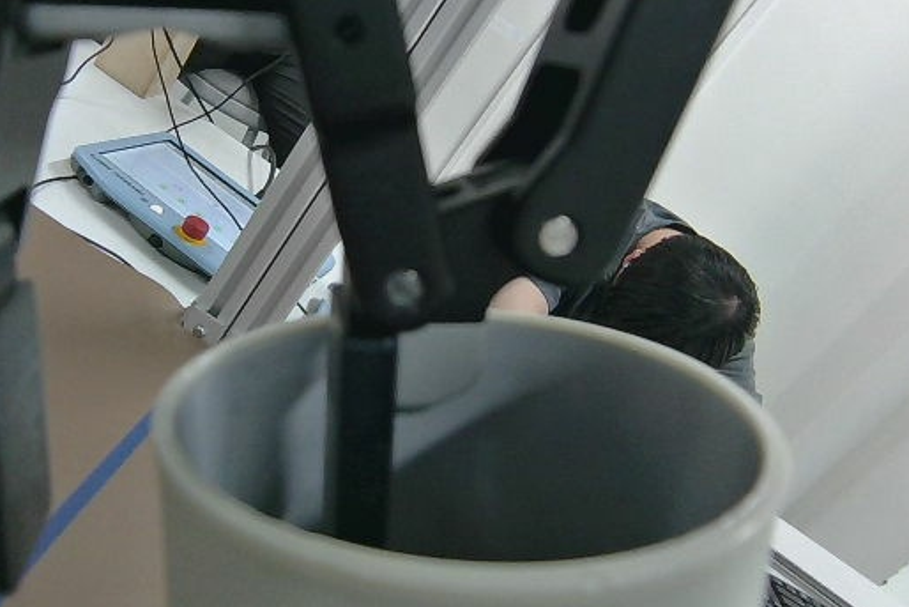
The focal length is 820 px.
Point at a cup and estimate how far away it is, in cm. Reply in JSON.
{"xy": [591, 484], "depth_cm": 14.2}
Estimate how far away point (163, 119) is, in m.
1.219
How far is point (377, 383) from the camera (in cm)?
10.6
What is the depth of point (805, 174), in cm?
233.4
